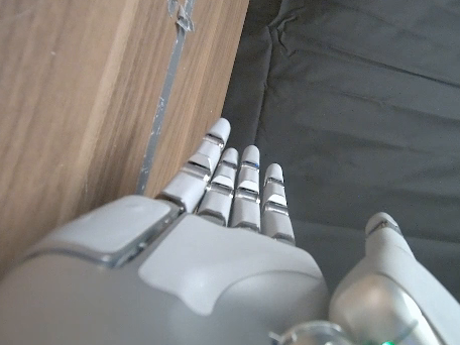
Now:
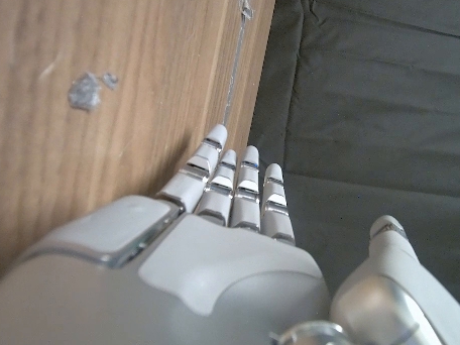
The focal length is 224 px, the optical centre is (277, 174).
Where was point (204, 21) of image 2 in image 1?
[67, 3]
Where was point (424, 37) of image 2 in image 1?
[393, 75]
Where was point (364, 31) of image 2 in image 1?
[334, 65]
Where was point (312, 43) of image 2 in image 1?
[280, 74]
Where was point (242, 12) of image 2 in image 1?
[176, 21]
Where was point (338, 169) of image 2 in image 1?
[309, 209]
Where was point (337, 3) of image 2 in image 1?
[306, 36]
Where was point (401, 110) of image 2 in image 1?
[374, 146]
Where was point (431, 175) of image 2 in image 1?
[407, 215]
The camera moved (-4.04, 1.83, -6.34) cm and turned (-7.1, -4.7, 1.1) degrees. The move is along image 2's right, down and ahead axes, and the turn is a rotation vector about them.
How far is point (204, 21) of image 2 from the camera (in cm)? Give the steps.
Match in image 1: (67, 3)
Lens distortion: small, but non-square pixels can throw off triangulation
Depth ≈ 17.3 cm
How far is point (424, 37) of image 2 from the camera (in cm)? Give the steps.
Match in image 1: (393, 75)
Lens distortion: small, but non-square pixels can throw off triangulation
Depth ≈ 55.7 cm
